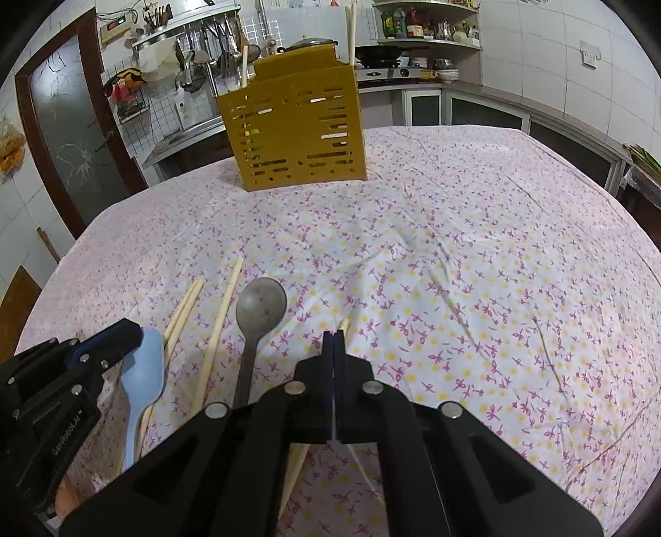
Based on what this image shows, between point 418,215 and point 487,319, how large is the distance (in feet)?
0.360

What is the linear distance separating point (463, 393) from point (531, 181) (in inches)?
10.88

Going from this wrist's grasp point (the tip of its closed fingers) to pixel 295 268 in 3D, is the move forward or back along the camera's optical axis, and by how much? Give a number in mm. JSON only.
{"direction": "forward", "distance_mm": 55}

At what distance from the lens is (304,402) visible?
7.4cm

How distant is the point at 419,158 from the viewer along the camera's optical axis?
29.0 cm

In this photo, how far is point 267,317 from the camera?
151mm

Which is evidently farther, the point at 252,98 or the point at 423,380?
the point at 252,98

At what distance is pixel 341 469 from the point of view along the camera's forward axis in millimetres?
90

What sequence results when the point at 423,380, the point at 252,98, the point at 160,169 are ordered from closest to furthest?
1. the point at 423,380
2. the point at 252,98
3. the point at 160,169

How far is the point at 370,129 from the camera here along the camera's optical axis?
39.4 cm

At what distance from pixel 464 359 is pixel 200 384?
151 mm

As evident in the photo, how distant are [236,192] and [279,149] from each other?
84mm

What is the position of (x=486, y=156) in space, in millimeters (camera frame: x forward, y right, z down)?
(279, 215, -159)

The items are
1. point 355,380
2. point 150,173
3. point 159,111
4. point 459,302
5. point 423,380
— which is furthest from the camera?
point 150,173

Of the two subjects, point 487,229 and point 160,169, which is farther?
point 160,169

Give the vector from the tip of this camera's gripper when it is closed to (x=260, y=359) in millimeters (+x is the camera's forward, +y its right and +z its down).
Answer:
(8, -42, 15)

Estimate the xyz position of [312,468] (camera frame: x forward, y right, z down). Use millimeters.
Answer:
(92, -9, 91)

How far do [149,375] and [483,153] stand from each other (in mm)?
439

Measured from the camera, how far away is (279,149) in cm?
25.4

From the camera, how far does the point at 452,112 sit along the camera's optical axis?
3.667 feet

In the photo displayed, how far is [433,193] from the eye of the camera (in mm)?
228

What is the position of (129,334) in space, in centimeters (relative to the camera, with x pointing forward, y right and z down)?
(12.0, -12.8, 4.0)

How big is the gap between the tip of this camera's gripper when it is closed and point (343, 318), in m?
0.022

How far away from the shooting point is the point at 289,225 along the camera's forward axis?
0.221m

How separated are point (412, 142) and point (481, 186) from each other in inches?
5.80

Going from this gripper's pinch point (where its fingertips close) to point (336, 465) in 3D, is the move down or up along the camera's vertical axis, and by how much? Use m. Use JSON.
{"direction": "down", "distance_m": 0.052}
